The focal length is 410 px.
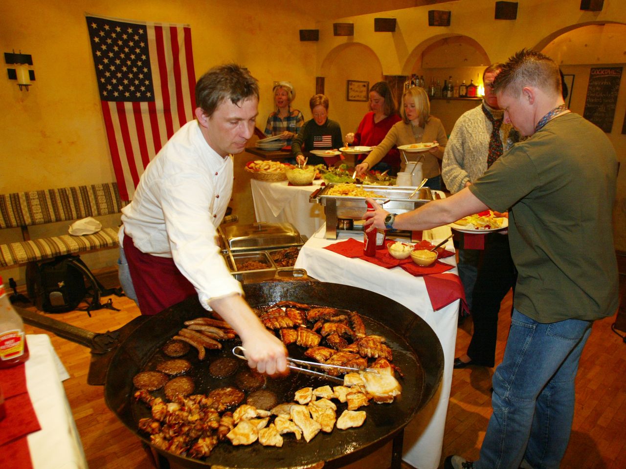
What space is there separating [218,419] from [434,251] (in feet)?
4.68

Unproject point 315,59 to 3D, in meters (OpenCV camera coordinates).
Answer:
(0.04, -3.09, 7.19)

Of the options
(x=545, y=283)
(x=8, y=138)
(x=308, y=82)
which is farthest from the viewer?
(x=308, y=82)

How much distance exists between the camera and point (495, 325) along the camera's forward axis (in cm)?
308

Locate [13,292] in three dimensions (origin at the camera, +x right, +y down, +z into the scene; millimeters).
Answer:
(-3325, 644, 4527)

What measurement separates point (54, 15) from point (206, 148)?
4.26 m

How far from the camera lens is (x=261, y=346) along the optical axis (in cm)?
126

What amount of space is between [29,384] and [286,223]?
8.96 feet

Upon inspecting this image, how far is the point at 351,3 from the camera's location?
7438 millimetres

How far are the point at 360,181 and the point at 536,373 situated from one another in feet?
7.78

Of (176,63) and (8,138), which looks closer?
(8,138)

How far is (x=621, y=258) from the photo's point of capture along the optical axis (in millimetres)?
5250

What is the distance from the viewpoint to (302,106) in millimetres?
7305

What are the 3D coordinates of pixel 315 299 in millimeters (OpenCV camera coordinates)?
(15, 352, 2213)

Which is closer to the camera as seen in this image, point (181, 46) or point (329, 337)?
point (329, 337)

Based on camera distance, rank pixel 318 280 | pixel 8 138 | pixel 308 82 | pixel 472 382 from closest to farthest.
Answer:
pixel 318 280 → pixel 472 382 → pixel 8 138 → pixel 308 82

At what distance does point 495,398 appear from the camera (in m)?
2.01

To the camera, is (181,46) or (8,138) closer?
(8,138)

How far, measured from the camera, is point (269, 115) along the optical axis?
679 cm

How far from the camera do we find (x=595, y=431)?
2650 millimetres

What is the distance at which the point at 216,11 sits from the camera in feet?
19.5

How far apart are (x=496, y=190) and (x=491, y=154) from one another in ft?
4.69

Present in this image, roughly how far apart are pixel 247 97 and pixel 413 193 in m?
1.46
